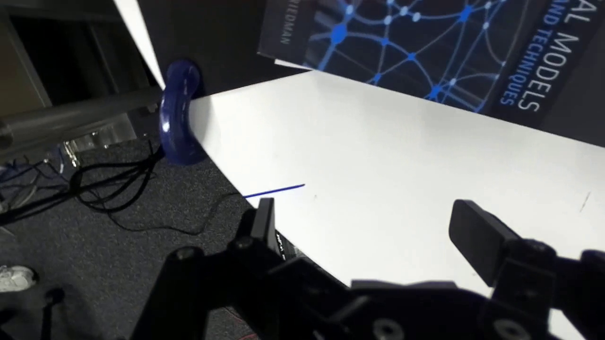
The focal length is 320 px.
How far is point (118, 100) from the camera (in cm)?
60.6
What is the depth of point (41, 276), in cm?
149.3
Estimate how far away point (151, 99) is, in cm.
70.6
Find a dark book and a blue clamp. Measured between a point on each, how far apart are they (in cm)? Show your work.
Dark book: pixel (482, 55), depth ≈ 17.7 cm
Blue clamp: pixel (181, 147), depth ≈ 29.4 cm
Offset in the image plane ≈ 21.1 cm
Depth offset = 29.4 - 17.7 = 11.7 cm
Total distance = sqrt(offset in the image plane^2 + depth offset^2) = sqrt(21.1^2 + 11.7^2) = 24.1 cm
